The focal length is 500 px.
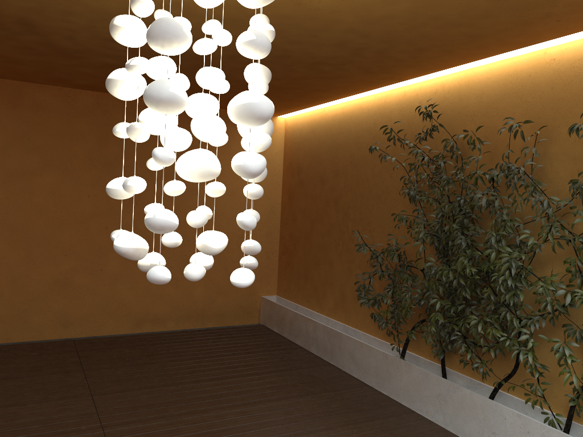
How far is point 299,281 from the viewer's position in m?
6.83

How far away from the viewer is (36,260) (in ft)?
19.4

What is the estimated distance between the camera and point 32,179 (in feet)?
19.2

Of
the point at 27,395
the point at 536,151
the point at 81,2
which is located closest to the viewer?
the point at 81,2

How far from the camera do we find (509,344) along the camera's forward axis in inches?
136

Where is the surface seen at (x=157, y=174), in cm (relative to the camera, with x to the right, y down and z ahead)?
(-173, -57, 651)

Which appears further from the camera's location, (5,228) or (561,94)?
(5,228)

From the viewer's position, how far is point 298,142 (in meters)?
6.96

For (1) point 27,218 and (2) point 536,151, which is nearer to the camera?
(2) point 536,151

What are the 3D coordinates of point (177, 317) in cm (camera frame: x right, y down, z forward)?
(-152, 132, 674)

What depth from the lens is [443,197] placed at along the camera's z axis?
14.1ft

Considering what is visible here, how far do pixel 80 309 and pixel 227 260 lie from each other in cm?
196

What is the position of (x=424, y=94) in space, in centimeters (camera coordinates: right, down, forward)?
(126, -117, 479)

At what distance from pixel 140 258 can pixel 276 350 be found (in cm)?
455

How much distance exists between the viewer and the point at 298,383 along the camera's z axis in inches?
195

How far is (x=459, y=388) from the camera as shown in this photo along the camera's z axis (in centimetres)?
398

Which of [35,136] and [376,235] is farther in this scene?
[35,136]

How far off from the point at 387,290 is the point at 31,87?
15.0 ft

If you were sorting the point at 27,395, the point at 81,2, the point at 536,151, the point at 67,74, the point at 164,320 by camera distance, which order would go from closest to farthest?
the point at 81,2 → the point at 536,151 → the point at 27,395 → the point at 67,74 → the point at 164,320

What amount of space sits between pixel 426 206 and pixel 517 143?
1.07 metres

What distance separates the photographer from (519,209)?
383 cm

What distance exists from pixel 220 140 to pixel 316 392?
3.43 metres

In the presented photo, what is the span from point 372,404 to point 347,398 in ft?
0.81
